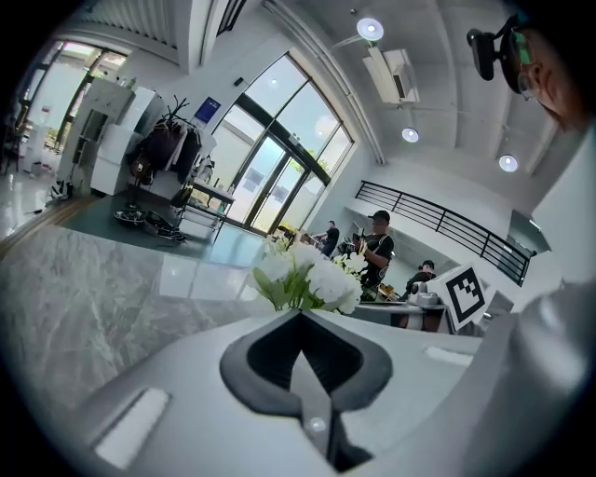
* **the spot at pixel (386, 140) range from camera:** 4.2 meters.
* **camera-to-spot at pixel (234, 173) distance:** 2.8 meters.
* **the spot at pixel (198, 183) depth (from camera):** 1.7 meters.
